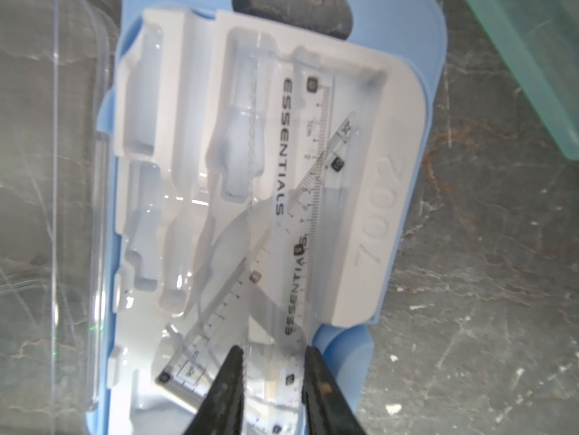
Prompt: i need the depth for the point at 361,248
Response: 8.5 cm

Prompt: Let me know whether the point at 214,181 is farther from the camera than 4 cm. Reply YES or NO.
Response: YES

Prompt: How far is the point at 61,215 from me, looking through this camera?
Response: 9.1 cm

Prompt: how far away is the point at 239,65 from the camera in this shot
Response: 7.5 cm

Prompt: What depth does the camera see the point at 313,86 at?
Response: 7.7 cm

